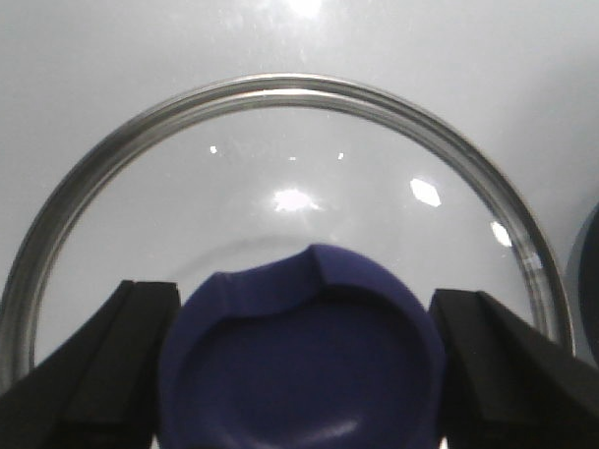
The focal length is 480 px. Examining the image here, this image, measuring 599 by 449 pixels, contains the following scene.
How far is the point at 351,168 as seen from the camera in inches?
9.41

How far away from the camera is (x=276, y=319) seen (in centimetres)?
8.9

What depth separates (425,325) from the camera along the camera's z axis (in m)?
0.089

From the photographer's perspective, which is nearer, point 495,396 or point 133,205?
point 495,396

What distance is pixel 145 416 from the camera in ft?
0.278

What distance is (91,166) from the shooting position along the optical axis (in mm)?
151

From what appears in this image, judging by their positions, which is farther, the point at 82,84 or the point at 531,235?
the point at 82,84

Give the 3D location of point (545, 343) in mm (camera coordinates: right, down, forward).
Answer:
(42, 20, 84)

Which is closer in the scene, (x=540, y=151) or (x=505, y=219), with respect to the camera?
(x=505, y=219)

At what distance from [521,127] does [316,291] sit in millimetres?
201

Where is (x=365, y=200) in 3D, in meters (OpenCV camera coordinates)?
(0.033, -0.012, 0.239)

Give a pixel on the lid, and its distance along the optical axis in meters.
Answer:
(285, 218), 0.238 meters

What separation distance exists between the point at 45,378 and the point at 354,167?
0.183m

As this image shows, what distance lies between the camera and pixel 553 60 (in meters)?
0.246

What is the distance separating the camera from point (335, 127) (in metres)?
0.238

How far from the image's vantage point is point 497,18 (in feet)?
0.807

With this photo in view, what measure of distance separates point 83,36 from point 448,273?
0.702 ft

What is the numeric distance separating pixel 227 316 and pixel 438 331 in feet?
0.128
